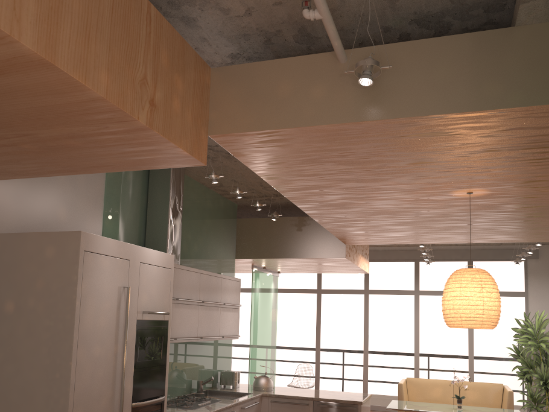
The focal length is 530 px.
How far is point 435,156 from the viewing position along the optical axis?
331 centimetres

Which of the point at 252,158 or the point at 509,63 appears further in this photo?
the point at 252,158

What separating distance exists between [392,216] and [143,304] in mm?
2517

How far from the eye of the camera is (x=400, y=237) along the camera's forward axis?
6.32 metres

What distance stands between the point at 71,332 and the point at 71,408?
1.48 ft

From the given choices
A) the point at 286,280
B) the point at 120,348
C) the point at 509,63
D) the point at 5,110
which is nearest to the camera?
the point at 5,110

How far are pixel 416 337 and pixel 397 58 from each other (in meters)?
8.82

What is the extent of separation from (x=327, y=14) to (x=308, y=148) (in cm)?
91

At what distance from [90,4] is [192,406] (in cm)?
399

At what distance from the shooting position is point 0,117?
7.81ft

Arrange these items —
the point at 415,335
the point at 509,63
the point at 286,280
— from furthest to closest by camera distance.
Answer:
the point at 286,280 > the point at 415,335 > the point at 509,63

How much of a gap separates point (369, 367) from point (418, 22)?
8949 mm

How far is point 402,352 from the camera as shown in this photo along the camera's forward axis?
10643 mm

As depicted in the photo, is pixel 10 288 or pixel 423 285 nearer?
pixel 10 288

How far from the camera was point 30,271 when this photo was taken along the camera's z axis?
331 centimetres

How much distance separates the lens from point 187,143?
2.81 metres

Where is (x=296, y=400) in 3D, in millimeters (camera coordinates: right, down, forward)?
(259, 2280, 6057)

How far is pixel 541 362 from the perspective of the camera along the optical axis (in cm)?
840

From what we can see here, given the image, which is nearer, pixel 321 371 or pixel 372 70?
pixel 372 70

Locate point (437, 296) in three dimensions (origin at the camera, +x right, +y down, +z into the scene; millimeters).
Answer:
(3288, 1823, 10678)

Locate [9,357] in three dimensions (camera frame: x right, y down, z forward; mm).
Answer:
(-1663, 947, 3229)

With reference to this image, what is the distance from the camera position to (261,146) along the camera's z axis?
3.21 m

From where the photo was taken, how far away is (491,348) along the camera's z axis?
1016 centimetres
